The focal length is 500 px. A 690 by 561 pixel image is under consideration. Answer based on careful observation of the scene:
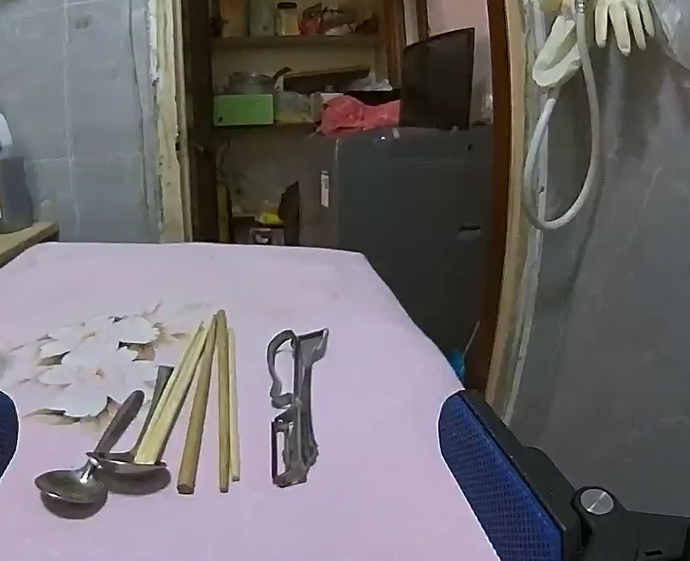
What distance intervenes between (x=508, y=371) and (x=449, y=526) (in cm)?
97.3

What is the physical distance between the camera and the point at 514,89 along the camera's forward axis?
3.160ft

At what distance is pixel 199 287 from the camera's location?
0.520m

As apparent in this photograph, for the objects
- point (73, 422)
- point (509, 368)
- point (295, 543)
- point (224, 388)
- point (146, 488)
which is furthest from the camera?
point (509, 368)

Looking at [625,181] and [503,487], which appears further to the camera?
[625,181]

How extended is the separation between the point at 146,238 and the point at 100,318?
0.497 metres

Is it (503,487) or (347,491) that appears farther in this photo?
(347,491)

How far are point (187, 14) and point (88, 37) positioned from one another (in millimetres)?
227

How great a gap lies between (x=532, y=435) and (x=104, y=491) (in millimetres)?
1136

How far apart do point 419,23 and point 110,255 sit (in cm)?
175.5

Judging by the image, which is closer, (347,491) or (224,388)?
(347,491)

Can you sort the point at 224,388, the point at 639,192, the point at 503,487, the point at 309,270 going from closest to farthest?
the point at 503,487 < the point at 224,388 < the point at 309,270 < the point at 639,192

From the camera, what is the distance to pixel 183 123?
0.873 m

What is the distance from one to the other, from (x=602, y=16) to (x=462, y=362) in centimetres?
97.7

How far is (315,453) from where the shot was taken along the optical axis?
271 mm

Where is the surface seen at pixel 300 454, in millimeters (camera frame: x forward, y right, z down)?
(270, -21, 97)

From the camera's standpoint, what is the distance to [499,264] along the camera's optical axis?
1.119 m

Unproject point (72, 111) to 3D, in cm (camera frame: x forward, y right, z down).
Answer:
(78.5, -49.0, -31.3)

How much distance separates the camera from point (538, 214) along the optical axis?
977mm

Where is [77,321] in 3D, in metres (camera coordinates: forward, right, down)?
(0.419, -0.246, 0.041)

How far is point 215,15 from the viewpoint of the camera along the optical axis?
1.885 metres

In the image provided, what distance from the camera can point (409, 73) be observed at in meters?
1.689

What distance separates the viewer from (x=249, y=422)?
297 mm
